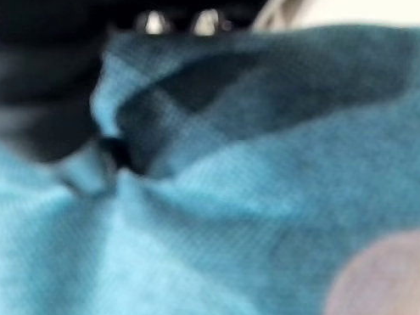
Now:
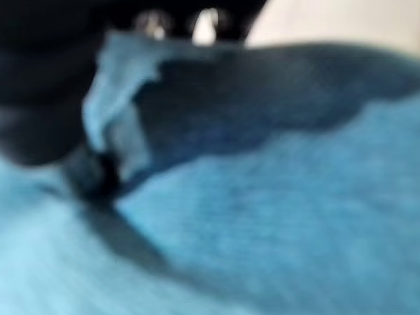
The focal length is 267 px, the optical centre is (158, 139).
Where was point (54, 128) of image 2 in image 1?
on the gripper
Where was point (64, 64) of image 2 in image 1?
on the gripper
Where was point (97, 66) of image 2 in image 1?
on the gripper
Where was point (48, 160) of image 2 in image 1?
on the gripper
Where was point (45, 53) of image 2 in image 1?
on the gripper
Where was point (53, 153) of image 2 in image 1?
on the gripper
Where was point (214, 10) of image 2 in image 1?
on the gripper
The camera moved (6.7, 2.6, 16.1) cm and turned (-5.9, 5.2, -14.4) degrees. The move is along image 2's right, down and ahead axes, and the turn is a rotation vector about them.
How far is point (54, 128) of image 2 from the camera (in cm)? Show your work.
Same point in image 1: it moves with the camera, so can't triangulate
Estimated depth ≈ 8.2 cm
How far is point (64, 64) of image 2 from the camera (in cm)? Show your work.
Same point in image 1: it moves with the camera, so can't triangulate
Estimated depth ≈ 7.0 cm
